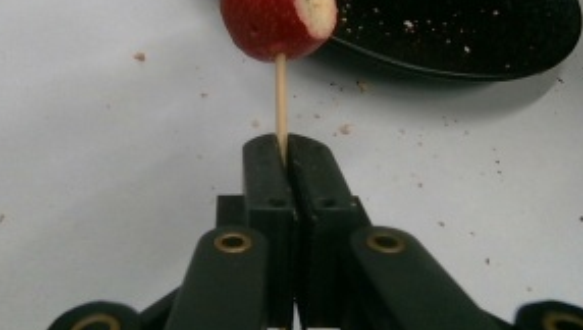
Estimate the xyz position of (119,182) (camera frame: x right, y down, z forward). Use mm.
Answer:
(-58, 6, 143)

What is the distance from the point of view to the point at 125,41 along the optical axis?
179mm

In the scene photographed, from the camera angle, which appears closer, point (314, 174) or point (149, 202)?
point (314, 174)

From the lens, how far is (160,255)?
0.133 meters

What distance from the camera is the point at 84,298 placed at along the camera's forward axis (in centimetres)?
12.0

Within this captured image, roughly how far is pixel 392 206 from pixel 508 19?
13.9 centimetres

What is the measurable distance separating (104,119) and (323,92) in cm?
9.1

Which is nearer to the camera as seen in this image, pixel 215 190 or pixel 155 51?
pixel 215 190

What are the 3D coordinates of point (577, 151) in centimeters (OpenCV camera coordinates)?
(12.7, -0.6, 21.5)

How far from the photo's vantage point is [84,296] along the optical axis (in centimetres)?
12.0

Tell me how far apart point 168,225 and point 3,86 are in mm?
83

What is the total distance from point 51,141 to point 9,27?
0.206 ft

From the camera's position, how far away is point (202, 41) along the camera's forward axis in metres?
0.191

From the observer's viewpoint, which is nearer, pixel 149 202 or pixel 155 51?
pixel 149 202

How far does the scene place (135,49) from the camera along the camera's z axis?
0.583 ft

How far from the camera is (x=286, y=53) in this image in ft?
0.304

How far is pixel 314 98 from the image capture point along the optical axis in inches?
7.46
